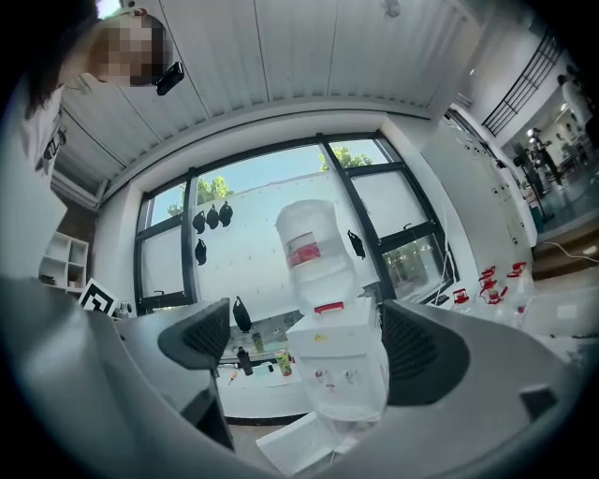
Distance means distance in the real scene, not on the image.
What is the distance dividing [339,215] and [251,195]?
0.948 m

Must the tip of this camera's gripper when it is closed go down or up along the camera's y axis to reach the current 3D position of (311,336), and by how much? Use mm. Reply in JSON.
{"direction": "down", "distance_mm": 290}

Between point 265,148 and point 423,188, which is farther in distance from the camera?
point 265,148

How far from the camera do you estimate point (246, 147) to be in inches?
60.20

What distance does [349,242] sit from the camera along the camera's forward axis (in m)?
1.240

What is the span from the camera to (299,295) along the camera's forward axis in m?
0.510

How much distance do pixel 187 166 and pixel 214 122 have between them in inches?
26.84

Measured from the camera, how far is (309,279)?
1.572 feet

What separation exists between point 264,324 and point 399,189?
77.70 inches

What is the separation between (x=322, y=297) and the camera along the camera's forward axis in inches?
18.31

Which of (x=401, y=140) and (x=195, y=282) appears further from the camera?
(x=401, y=140)

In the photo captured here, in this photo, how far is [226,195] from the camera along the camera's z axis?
1.457 m

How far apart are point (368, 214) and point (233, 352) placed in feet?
6.028

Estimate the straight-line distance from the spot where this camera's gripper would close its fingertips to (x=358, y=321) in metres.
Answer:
0.388

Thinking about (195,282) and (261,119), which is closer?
(195,282)

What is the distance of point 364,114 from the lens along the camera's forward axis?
1.360 meters

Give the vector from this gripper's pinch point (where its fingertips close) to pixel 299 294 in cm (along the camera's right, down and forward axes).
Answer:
(0.5, 16.9, 39.9)

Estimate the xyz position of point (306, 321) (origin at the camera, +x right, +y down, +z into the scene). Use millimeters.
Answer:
(23, 336, 498)

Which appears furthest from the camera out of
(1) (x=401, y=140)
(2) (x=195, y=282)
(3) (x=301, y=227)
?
(1) (x=401, y=140)

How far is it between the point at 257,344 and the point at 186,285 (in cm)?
86.1

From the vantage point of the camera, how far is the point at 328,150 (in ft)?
4.896

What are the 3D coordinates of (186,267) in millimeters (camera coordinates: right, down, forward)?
(-1108, 310, 1135)

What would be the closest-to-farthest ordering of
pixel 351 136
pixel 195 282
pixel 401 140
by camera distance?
pixel 195 282 < pixel 401 140 < pixel 351 136

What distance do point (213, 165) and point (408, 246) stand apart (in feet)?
8.239

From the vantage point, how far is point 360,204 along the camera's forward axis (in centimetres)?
128.1

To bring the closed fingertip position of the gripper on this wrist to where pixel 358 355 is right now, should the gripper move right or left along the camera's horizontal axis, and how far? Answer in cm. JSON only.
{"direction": "right", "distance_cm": 18.6}

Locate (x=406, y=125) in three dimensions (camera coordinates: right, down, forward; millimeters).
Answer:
(1415, -1464, 1319)
